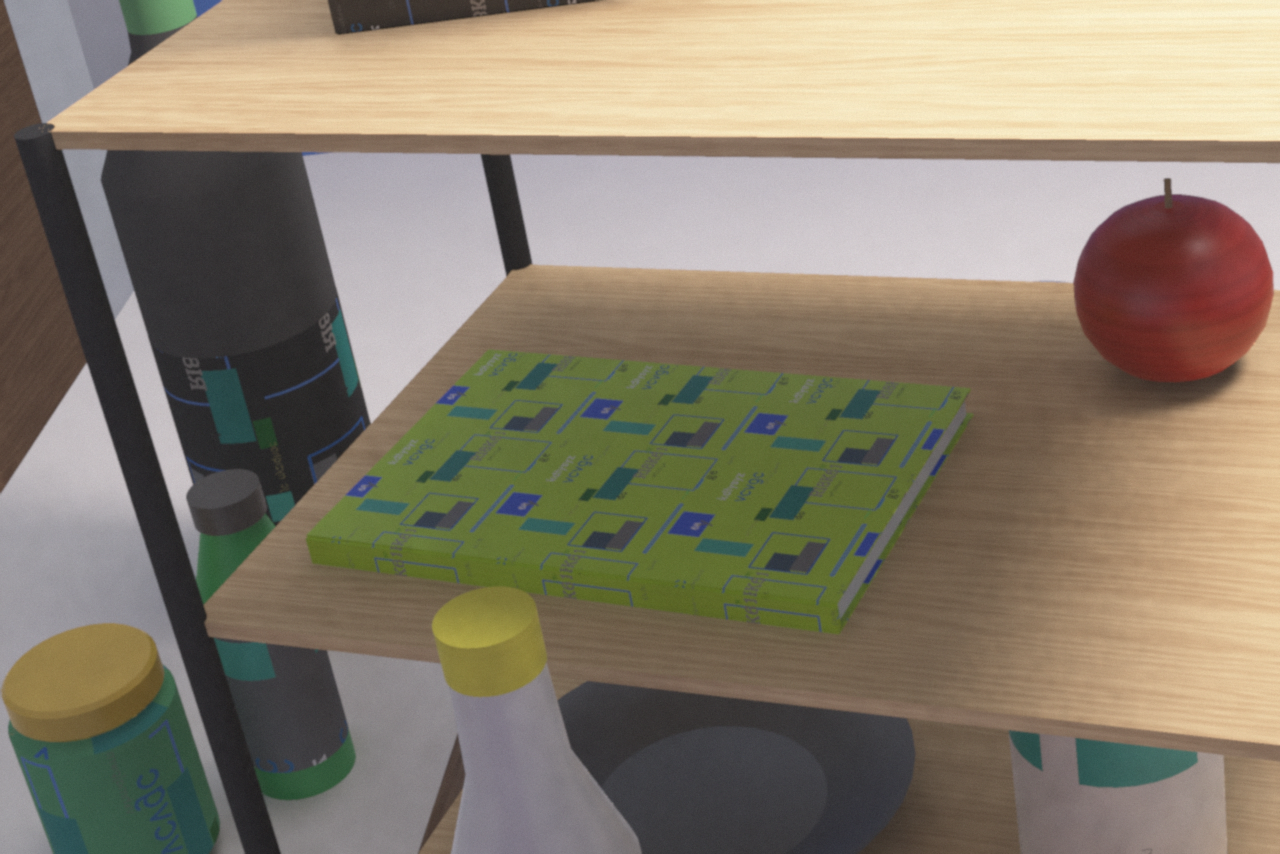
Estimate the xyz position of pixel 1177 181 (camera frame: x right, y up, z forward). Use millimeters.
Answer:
(323, 148, 1339)

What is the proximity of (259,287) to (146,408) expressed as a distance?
0.353 meters

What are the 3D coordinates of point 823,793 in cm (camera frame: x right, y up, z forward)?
(7.3, -14.5, 88.4)

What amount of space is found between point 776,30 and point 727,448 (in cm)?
17.9

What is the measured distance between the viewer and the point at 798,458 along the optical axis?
75.0 cm

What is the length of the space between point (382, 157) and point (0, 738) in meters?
0.657

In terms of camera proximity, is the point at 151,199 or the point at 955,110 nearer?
the point at 955,110

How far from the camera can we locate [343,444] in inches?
40.35

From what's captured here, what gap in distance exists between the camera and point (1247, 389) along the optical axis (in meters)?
0.763

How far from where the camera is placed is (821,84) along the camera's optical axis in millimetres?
589

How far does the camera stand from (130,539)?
116.9cm

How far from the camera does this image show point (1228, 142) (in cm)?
51.8

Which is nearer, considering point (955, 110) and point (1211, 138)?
point (1211, 138)

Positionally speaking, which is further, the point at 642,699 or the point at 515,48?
the point at 642,699

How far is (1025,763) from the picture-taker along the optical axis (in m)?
0.783

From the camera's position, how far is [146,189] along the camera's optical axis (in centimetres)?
94.7

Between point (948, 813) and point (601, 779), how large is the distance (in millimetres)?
143
